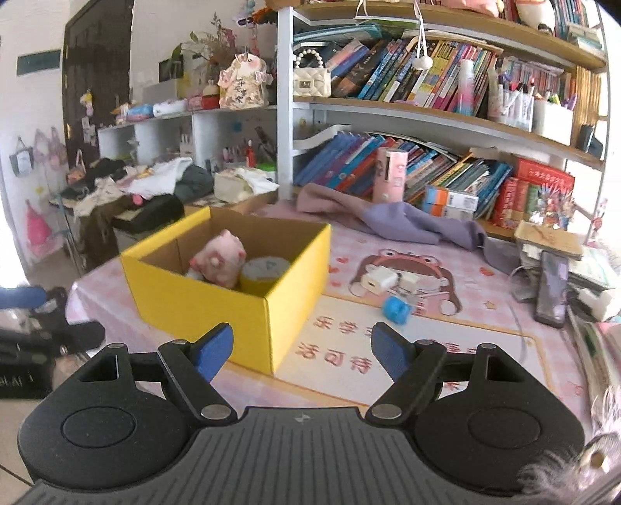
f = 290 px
deeper object, pixel (391, 42) vs pixel (265, 260) = pixel (391, 42)
est. distance pixel (391, 42) to pixel (74, 304) = 100.9 cm
pixel (446, 211) compared to pixel (346, 176), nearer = pixel (446, 211)
nearer the camera, pixel (126, 144) or pixel (74, 304) = pixel (74, 304)
